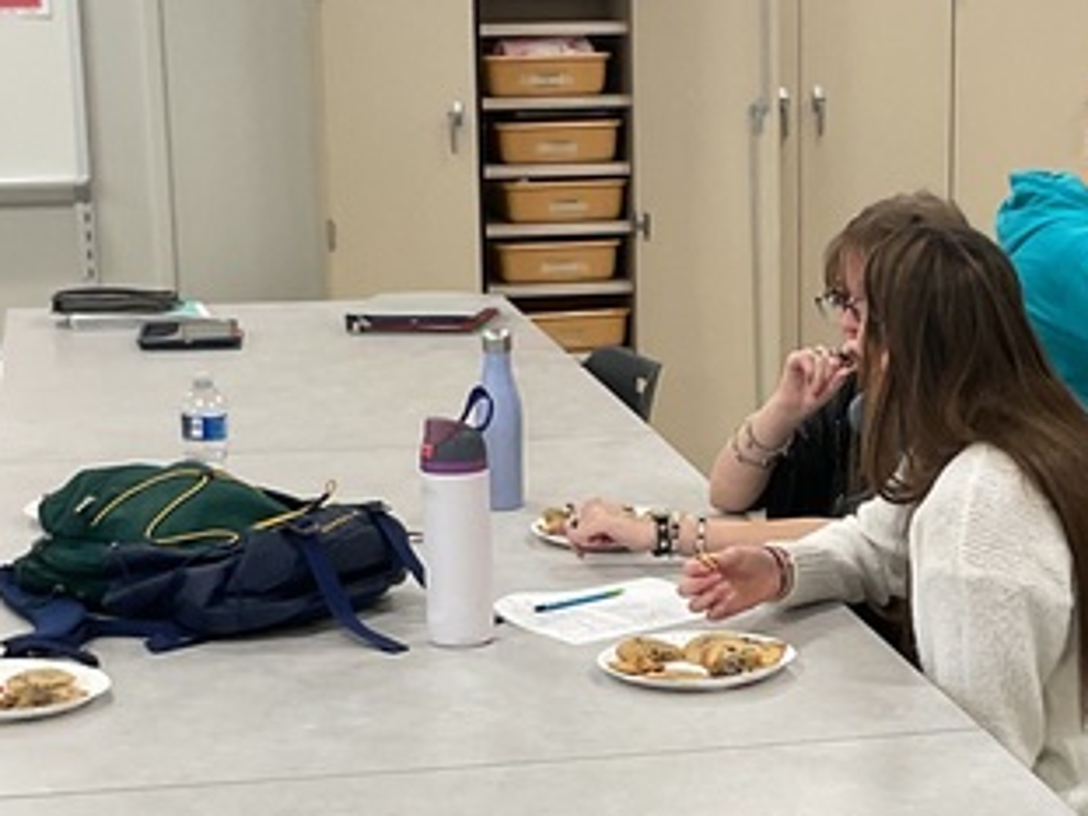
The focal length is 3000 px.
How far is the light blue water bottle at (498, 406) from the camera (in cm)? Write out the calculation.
Endpoints: (484, 327), (517, 512)
Physical size ~ 25.9 cm
Apparent size = sqrt((517 - 484)**2 + (512 - 327)**2) = 188 px
Distance = focal length * physical size / apparent size = 3000 * 25.9 / 188 = 413.3 cm
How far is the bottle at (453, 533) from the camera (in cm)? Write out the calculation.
Endpoints: (450, 418), (460, 650)
Physical size ~ 26.6 cm
Apparent size = sqrt((460 - 450)**2 + (650 - 418)**2) = 232 px
Distance = focal length * physical size / apparent size = 3000 * 26.6 / 232 = 344.0 cm
